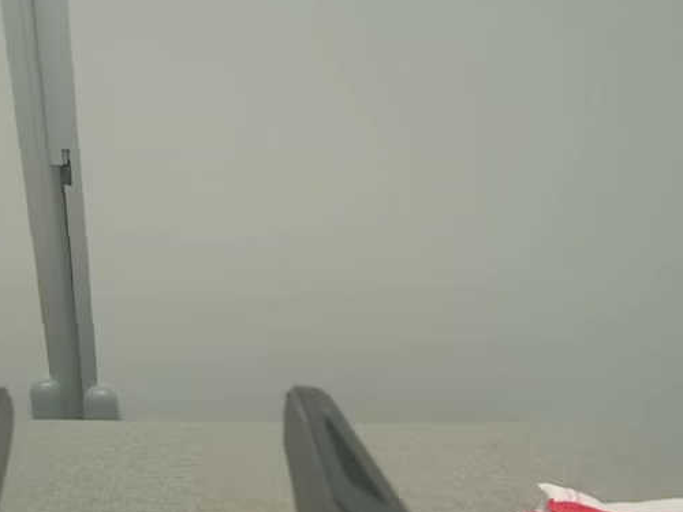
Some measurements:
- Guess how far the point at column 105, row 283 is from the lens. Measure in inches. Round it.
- About 27 in
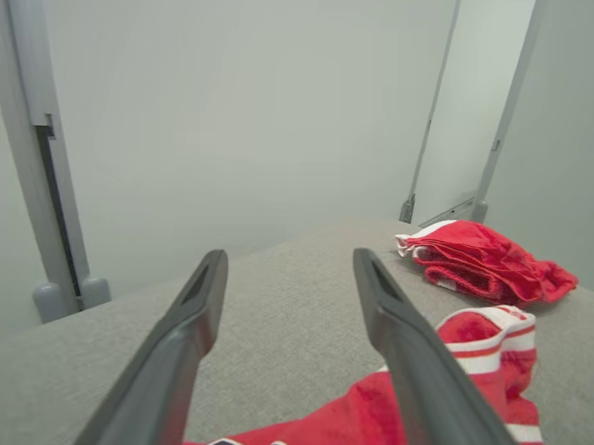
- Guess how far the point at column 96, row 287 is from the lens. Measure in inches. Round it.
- About 22 in
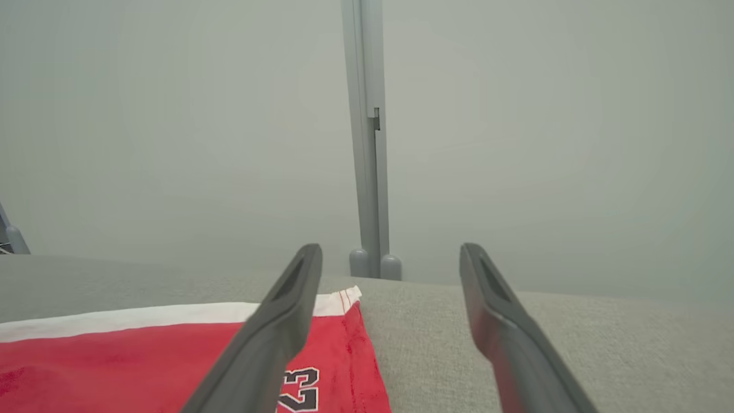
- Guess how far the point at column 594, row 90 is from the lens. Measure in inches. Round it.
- About 18 in
